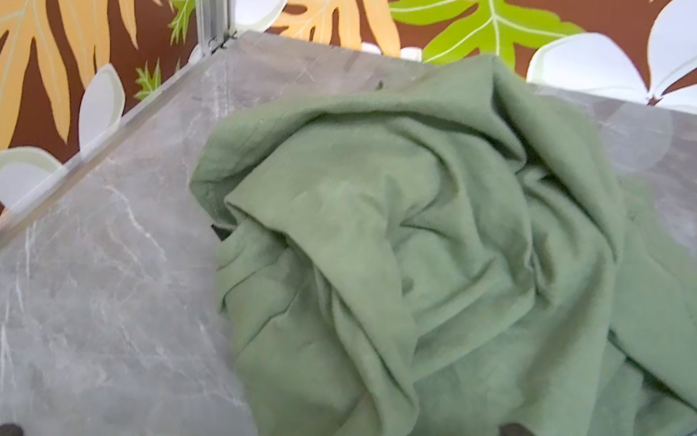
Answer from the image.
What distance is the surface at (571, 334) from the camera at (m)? Around 0.202 m
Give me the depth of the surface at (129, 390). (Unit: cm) Around 21.3 cm
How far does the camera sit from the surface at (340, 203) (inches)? Around 7.3 in
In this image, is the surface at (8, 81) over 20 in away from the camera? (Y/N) N
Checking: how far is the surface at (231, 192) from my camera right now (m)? Around 0.211 m
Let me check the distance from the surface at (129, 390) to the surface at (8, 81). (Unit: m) Around 0.240 m
